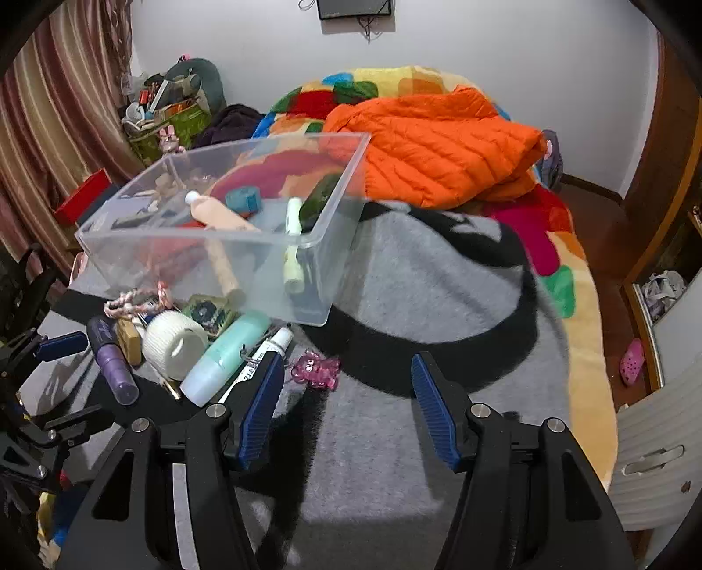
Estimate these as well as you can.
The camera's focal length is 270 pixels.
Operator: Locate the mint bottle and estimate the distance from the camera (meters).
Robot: (223, 354), 0.144 metres
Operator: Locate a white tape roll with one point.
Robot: (173, 343)
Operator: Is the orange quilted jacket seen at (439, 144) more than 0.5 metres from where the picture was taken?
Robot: No
